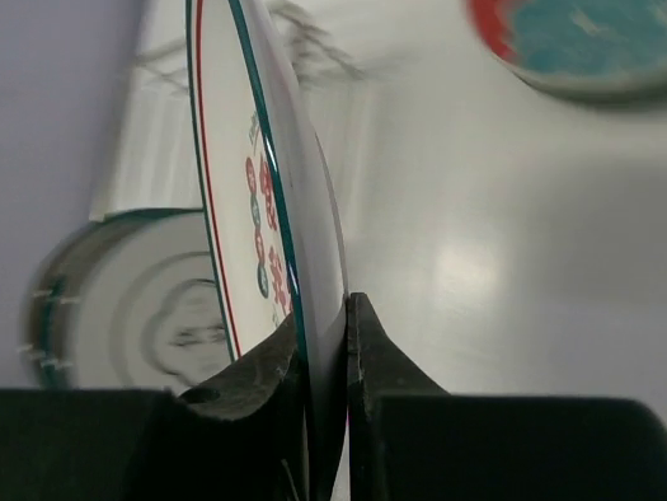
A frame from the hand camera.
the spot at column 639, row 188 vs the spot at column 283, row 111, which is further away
The spot at column 639, row 188.
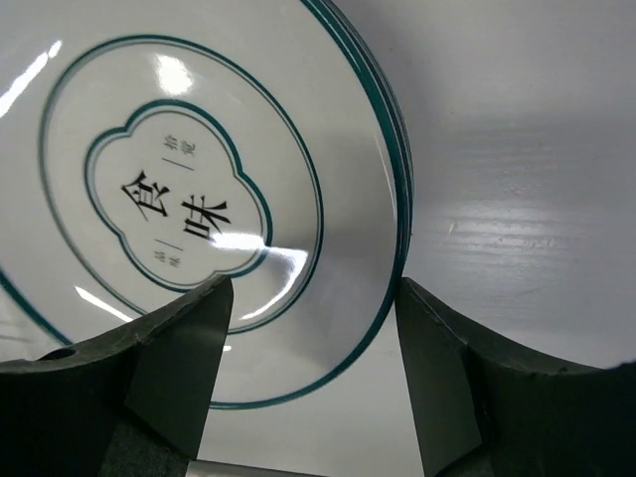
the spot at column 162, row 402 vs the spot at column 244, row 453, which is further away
The spot at column 244, row 453.
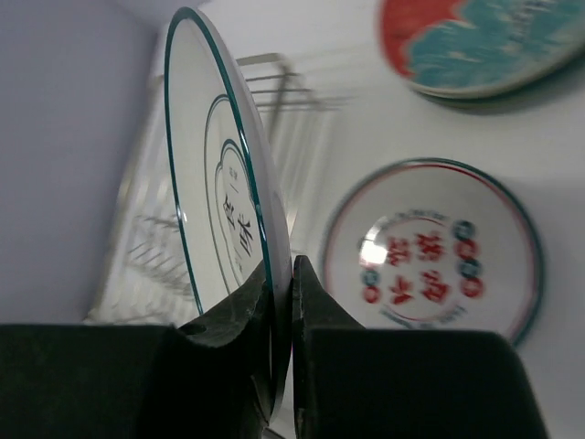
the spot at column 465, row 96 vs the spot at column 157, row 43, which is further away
The spot at column 157, row 43.
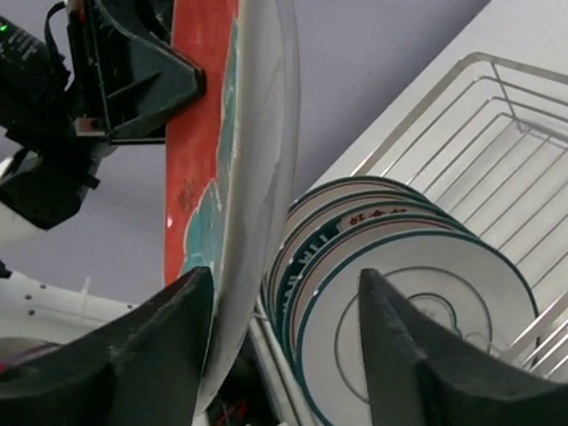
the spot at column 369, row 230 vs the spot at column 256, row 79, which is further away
The spot at column 369, row 230.
